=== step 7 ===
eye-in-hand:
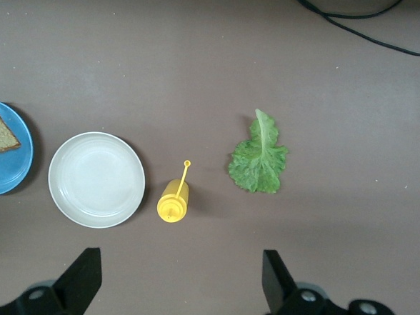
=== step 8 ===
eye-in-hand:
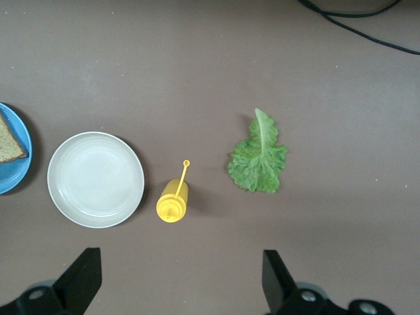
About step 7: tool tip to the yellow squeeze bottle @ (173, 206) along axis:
10in.
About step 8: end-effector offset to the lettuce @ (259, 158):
5in right, 0in up and 15in forward.
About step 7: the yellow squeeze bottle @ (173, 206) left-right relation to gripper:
Left.
